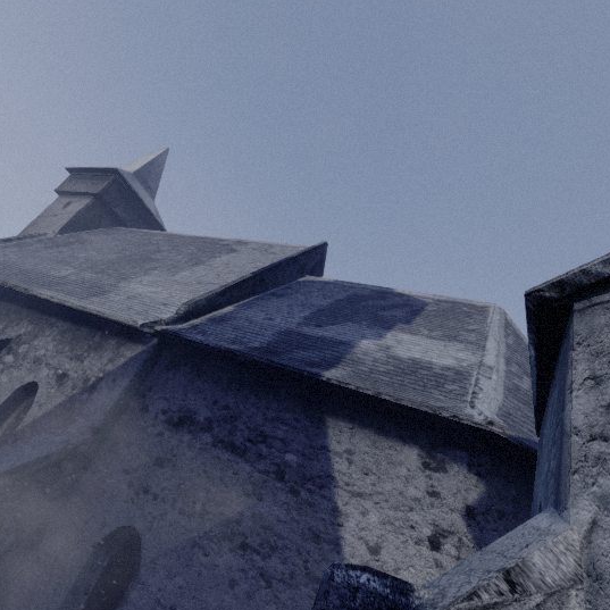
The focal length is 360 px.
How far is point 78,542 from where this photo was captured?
5.89 metres

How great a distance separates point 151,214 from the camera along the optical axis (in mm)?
20622

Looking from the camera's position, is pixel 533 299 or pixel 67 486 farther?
pixel 67 486

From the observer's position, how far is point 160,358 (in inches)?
298

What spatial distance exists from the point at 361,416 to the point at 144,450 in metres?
3.89

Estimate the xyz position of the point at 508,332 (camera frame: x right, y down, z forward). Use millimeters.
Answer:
(4720, 637, 8457)

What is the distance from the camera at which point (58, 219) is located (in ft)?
58.9

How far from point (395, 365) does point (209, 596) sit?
427 centimetres

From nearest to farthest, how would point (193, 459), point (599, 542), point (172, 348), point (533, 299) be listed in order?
point (599, 542)
point (533, 299)
point (193, 459)
point (172, 348)

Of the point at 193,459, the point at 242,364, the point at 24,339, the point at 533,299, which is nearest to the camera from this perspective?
the point at 533,299

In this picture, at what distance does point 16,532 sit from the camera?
5.81 metres

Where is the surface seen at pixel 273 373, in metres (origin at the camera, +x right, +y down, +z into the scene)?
(-0.57, 1.22, 6.52)

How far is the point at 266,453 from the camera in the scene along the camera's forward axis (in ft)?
18.8

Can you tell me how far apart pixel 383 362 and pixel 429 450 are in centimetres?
172

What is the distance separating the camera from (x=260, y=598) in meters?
4.71

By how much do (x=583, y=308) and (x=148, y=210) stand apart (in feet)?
71.0

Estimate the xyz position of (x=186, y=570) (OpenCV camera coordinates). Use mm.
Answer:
(-1655, 3727, 5154)

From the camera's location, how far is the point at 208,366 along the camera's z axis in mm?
7065

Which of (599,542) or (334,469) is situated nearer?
(599,542)

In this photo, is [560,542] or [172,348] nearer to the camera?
[560,542]

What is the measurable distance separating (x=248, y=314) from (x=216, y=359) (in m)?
1.86

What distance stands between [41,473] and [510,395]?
7.76 m

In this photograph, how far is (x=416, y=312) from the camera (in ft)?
29.7
